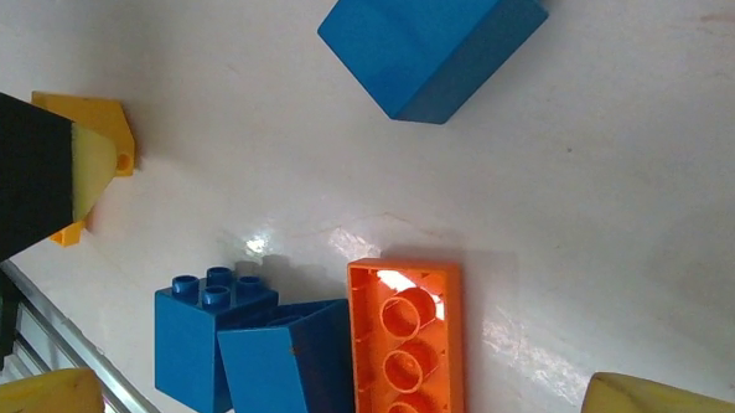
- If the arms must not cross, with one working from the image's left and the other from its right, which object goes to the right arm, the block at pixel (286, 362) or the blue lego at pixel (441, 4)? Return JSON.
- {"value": "the blue lego"}
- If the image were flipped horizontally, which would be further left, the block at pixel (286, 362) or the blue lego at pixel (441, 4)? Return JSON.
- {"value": "the blue lego"}
